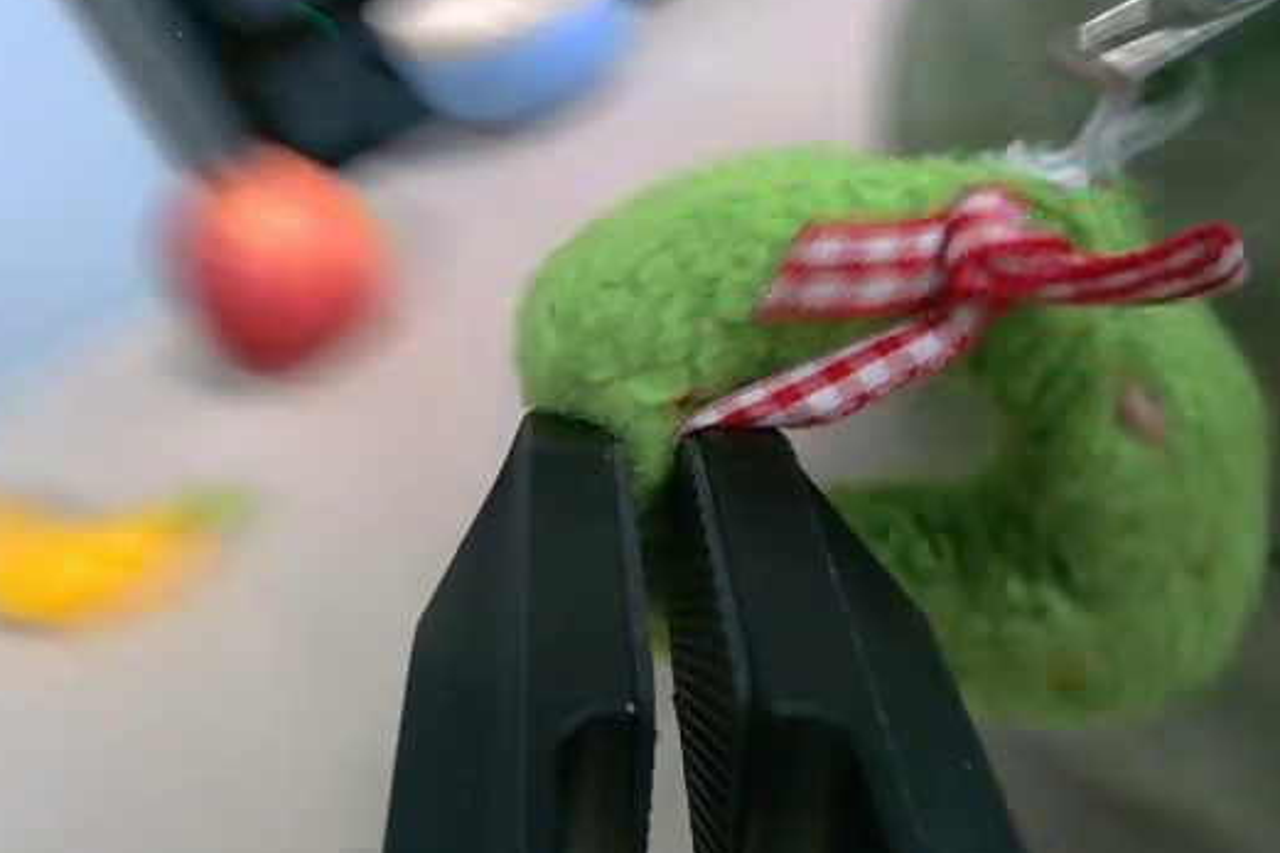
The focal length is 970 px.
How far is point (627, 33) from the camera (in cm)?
53.3
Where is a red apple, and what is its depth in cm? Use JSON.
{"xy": [281, 256], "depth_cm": 38.7}
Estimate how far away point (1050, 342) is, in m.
0.08
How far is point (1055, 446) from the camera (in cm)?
8.2
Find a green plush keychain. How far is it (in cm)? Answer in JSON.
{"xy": [767, 288], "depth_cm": 8.1}
